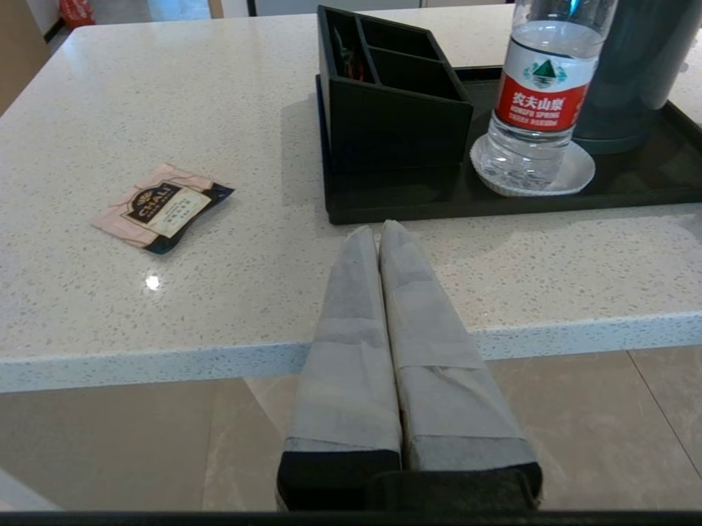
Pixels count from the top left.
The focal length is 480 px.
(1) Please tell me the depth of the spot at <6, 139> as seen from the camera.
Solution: 48.1 cm
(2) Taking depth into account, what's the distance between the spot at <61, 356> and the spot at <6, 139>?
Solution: 31.0 cm
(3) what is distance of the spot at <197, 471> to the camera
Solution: 101.1 cm
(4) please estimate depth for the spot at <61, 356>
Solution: 30.1 cm
